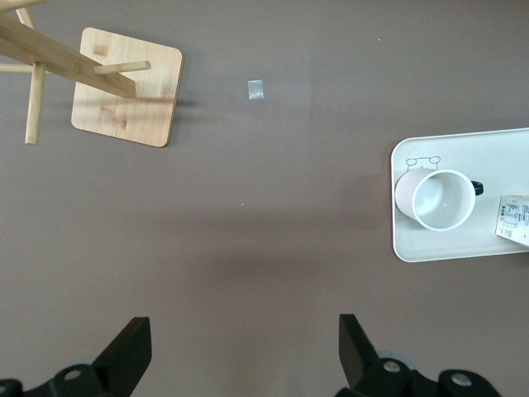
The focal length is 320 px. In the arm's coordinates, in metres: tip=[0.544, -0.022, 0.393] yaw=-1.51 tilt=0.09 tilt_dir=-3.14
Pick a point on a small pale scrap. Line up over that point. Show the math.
Small pale scrap: at (256, 93)
Where the gripper would land: (262, 196)
Offset right in the picture: about -0.004 m
Offset up in the picture: about 0.174 m
Picture right, in the arm's axes = (cos(yaw), sin(yaw)) = (cos(-1.51), sin(-1.51)) = (0.061, -0.998)
Picture up, in the arm's axes = (-sin(yaw), cos(yaw)) = (0.998, 0.061)
Move = offset right * picture right + offset up * picture up = -0.004 * (0.061, -0.998) + 0.174 * (0.998, 0.061) = (0.173, 0.015) m
New position = tip + move = (0.544, -0.022) + (0.173, 0.015) = (0.717, -0.007) m
Length of the move = sqrt(0.173^2 + 0.015^2) = 0.174 m
Lined up before moving (within 0.02 m)? 0.174 >= 0.02, so no
